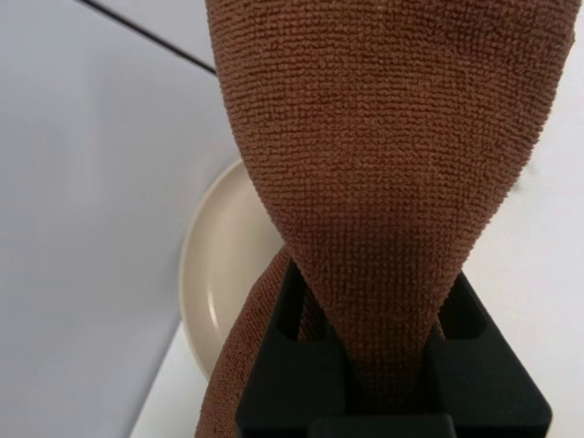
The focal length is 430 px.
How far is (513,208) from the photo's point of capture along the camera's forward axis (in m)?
0.263

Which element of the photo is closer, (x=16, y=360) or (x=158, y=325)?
(x=16, y=360)

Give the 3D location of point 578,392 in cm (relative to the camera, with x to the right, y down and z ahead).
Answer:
(17.1, 10.4, 23.8)

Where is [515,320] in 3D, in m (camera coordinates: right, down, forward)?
(0.142, 0.065, 0.259)

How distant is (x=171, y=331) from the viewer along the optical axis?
1.371ft

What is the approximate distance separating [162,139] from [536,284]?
0.289 metres

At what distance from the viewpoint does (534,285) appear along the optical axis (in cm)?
25.5

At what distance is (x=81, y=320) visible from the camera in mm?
353

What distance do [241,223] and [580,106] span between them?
0.263m

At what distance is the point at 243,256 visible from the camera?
369 millimetres

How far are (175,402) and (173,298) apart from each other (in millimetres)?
99

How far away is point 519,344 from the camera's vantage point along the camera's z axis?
0.843 ft

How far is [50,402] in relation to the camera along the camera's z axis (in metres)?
0.358

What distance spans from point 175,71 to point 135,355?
259 millimetres

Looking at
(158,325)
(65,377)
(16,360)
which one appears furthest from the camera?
(158,325)

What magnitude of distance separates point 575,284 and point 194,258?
11.28 inches

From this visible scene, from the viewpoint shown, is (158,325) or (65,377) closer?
(65,377)

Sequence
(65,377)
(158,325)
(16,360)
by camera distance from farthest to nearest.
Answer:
1. (158,325)
2. (65,377)
3. (16,360)

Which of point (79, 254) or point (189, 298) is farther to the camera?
point (189, 298)

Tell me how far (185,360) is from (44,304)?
134mm

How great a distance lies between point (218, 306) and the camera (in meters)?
0.375

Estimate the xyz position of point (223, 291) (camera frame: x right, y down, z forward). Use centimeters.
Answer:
(-5.8, 6.2, 37.4)

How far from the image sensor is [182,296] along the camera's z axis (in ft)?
1.213
